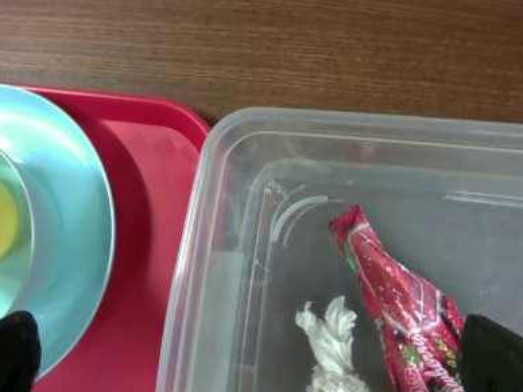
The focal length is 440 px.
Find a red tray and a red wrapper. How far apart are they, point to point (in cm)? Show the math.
Red tray: pixel (146, 132), depth ≈ 26.6 cm
Red wrapper: pixel (418, 317), depth ≈ 21.3 cm
Offset across the image ≈ 17.3 cm
Depth offset = 26.6 - 21.3 = 5.3 cm
Straight-line distance = √(offset across the image² + depth offset²) = √(17.3² + 5.3²) = 18.1 cm
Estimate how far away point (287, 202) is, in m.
0.244
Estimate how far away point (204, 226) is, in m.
0.153
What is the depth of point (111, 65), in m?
0.281
